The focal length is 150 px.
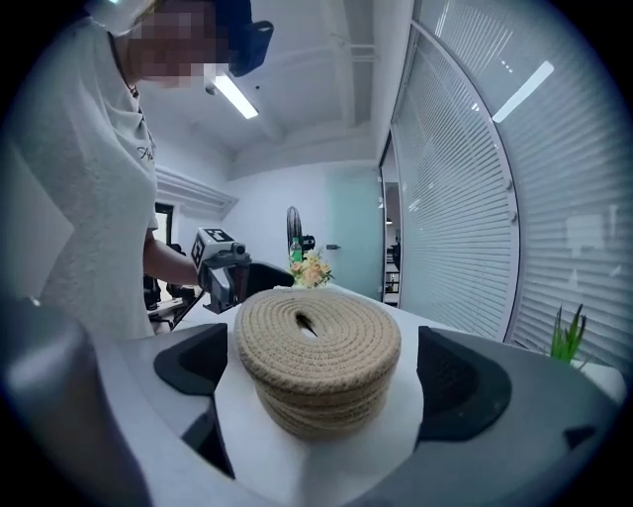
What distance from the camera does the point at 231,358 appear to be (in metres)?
0.19

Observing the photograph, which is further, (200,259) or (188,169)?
(188,169)

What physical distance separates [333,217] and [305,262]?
1876mm

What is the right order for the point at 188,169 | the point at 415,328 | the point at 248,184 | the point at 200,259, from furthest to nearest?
1. the point at 248,184
2. the point at 188,169
3. the point at 415,328
4. the point at 200,259

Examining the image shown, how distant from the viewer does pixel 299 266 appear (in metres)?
0.61

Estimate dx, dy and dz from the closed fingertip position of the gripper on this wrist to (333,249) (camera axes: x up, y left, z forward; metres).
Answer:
(0.141, -0.252, 2.246)

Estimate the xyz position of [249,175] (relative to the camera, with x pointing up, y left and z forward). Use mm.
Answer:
(1637, 1423, 2743)

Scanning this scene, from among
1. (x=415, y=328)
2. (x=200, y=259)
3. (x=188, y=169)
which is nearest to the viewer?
(x=200, y=259)

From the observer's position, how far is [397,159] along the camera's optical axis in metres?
1.29

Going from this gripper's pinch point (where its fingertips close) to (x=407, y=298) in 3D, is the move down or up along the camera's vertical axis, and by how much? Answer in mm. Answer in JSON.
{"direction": "down", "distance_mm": 330}

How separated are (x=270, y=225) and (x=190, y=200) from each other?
1.61m

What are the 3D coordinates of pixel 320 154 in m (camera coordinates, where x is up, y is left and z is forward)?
(1.802, -0.047, 2.418)

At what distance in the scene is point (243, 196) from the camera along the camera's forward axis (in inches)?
109.16

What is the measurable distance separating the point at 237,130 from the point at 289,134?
1048mm

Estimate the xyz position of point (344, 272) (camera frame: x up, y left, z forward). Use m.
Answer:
(-0.291, -0.422, 2.363)

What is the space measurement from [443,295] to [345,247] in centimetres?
174.2

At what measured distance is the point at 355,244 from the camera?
90.81 inches

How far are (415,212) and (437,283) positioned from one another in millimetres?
588

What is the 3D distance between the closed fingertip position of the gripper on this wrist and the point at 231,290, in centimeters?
13.4

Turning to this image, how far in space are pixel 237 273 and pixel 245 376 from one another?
7.44 inches

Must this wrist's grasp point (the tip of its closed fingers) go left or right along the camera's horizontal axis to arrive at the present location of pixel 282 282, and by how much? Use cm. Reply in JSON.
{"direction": "left", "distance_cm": 6.4}

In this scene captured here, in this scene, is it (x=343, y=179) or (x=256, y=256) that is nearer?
(x=343, y=179)

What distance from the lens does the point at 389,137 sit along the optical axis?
1446 millimetres

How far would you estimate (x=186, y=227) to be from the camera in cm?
215.5

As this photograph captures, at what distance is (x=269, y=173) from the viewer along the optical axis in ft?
8.63

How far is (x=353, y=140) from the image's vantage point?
2286 millimetres

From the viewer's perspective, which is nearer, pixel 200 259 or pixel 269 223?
pixel 200 259
